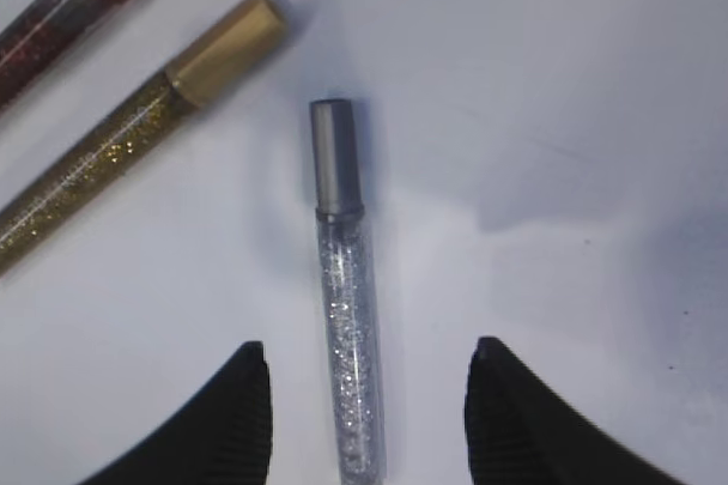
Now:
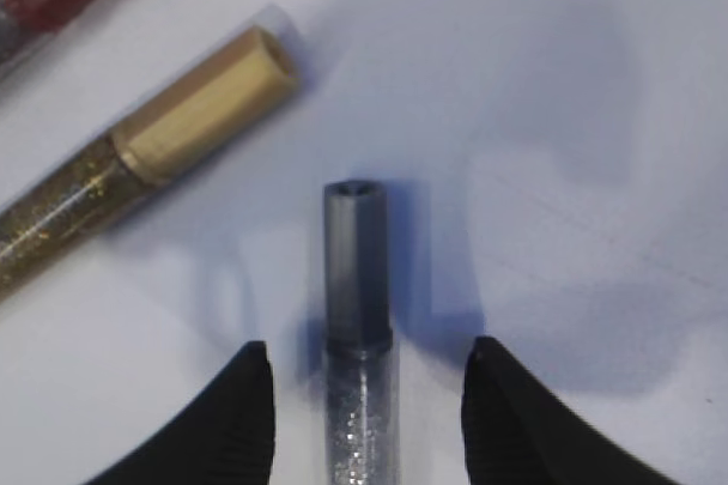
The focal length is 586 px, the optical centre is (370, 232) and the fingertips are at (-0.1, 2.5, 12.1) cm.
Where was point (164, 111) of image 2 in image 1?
[201, 50]
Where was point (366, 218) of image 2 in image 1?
[339, 117]
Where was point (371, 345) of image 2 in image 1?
[349, 211]
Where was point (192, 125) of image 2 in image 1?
[220, 59]
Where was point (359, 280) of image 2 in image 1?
[338, 163]
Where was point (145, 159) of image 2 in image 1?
[189, 85]
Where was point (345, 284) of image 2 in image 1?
[328, 168]
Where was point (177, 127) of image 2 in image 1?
[211, 61]
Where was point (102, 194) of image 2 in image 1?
[159, 114]
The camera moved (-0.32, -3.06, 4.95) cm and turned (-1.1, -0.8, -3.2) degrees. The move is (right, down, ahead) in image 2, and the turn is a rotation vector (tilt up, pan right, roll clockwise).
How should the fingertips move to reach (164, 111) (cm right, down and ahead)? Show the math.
Match in image 1: (201, 50)
Lens distortion: small
Corrected for the turn = (201, 50) rotated by (1.1, 0.8, 3.2) degrees = (220, 29)
Shift in y = 29 - 111 = -82 px
Pixels from centre = 29 - 232 = -203 px
Depth = (focal length × move down - pixels from centre × move ahead) / shift = (586 × (-3.06) - (-203) × 4.95) / (-82) = (-1793.16 - (-1004.85)) / (-82) = -788.31 / (-82) = 9.6 cm
Right of the camera = (x - centre x) × depth / focal length = (164 - 370) × 9.6 / 586 = -3.4 cm
Down from the camera = (y - centre y) × depth / focal length = (111 - 232) × 9.6 / 586 = -2.0 cm
Offset = (right, down, depth) - fingertips = (-3.4, -2.0, 9.6) - (-0.1, 2.5, 12.1) = (-3.3, -4.5, -2.5) cm
Between the fingers? no
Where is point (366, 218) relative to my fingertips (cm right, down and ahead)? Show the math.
Match in image 1: (339, 117)
Lens distortion: small
Corrected for the turn = (339, 117) rotated by (1.1, 0.8, 3.2) degrees = (354, 104)
Shift in y = 104 - 218 = -114 px
Pixels from centre = 104 - 232 = -128 px
Depth = (focal length × move down - pixels from centre × move ahead) / shift = (586 × (-3.06) - (-128) × 4.95) / (-114) = (-1793.16 - (-633.6)) / (-114) = -1159.56 / (-114) = 10.2 cm
Right of the camera = (x - centre x) × depth / focal length = (366 - 370) × 10.2 / 586 = -0.1 cm
Down from the camera = (y - centre y) × depth / focal length = (218 - 232) × 10.2 / 586 = -0.2 cm
Offset = (right, down, depth) - fingertips = (-0.1, -0.2, 10.2) - (-0.1, 2.5, 12.1) = (0.0, -2.7, -1.9) cm
Between the fingers? no
